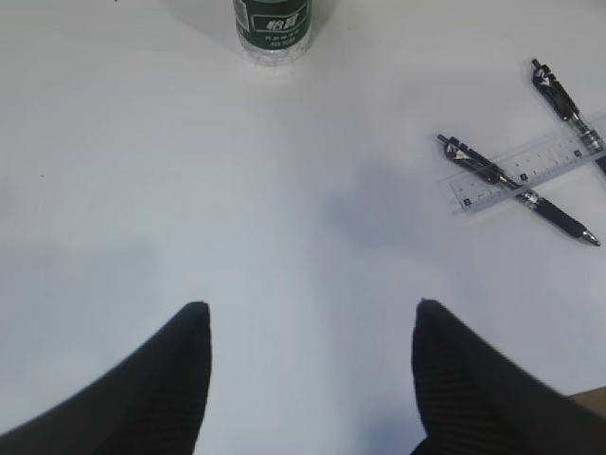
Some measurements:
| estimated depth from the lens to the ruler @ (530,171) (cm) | 37.7 |
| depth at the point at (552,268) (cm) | 36.0 |
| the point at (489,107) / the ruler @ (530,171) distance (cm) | 6.3 |
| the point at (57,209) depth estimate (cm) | 35.3 |
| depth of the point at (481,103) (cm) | 39.2 |
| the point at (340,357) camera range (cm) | 33.6 |
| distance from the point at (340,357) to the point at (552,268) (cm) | 17.7 |
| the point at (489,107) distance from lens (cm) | 39.1 |
